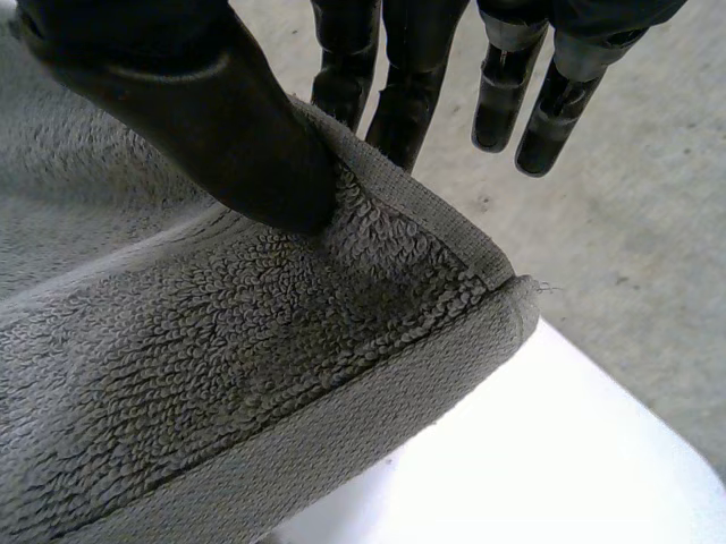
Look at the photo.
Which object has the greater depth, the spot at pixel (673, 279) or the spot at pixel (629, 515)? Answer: the spot at pixel (673, 279)
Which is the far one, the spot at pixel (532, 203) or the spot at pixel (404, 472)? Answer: the spot at pixel (532, 203)
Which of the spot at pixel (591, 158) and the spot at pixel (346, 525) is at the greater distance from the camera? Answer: the spot at pixel (591, 158)
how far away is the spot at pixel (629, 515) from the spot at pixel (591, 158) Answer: 39.9cm
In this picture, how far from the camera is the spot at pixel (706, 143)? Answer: 49.4cm
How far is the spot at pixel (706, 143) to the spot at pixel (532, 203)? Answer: 19.5cm
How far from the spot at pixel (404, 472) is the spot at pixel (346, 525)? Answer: 6.7cm
